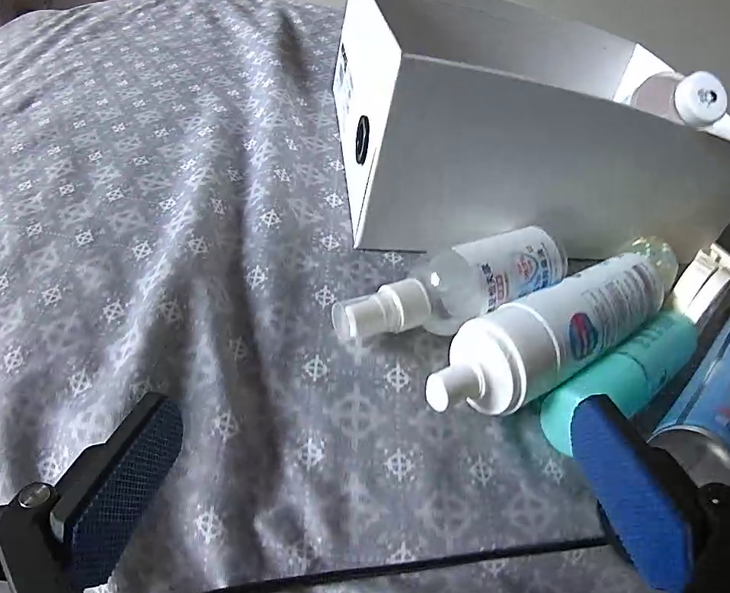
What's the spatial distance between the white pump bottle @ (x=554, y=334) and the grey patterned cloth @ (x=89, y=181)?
about 14.5 inches
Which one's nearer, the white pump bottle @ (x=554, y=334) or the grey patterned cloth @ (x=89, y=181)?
the white pump bottle
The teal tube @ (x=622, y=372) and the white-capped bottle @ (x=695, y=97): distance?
about 8.6 inches
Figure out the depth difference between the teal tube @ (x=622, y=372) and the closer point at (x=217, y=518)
about 1.8 inches
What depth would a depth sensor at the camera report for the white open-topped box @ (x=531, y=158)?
about 11.6 inches
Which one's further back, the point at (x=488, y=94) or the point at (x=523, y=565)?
the point at (x=488, y=94)
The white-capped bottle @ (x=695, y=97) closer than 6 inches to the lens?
no
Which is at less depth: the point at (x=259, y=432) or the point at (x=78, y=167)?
the point at (x=259, y=432)
